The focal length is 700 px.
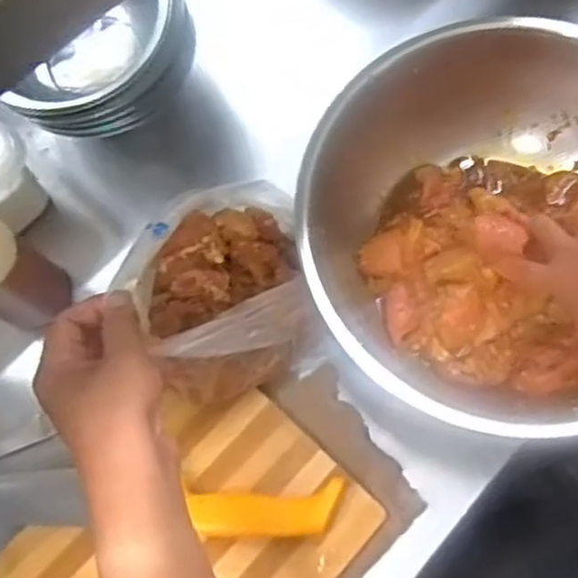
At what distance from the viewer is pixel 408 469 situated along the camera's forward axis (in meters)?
0.573

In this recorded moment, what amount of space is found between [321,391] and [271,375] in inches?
1.72

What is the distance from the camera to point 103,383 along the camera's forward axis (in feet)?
1.394

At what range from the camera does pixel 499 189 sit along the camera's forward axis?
2.031ft

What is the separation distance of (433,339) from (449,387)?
41 mm

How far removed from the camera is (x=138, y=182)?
69.2 cm

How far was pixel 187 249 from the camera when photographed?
0.535 meters

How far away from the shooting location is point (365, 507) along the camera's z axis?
1.789ft

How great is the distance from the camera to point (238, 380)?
1.881 ft

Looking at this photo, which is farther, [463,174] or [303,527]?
[463,174]

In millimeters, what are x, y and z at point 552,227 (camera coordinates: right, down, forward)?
(211, -49, 532)

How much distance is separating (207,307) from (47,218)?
0.245 m

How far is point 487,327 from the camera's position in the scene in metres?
0.560

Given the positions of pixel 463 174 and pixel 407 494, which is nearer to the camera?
pixel 407 494

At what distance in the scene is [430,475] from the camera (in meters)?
0.565

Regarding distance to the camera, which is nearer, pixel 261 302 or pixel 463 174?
pixel 261 302

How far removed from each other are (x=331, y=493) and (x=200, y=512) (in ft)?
0.311

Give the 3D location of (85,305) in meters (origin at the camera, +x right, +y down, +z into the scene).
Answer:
(-0.128, 0.009, 0.478)

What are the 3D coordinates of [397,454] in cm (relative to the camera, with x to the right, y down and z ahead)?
(9.2, 13.6, 57.9)

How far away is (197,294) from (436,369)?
0.646 ft

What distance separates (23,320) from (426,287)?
34.0cm
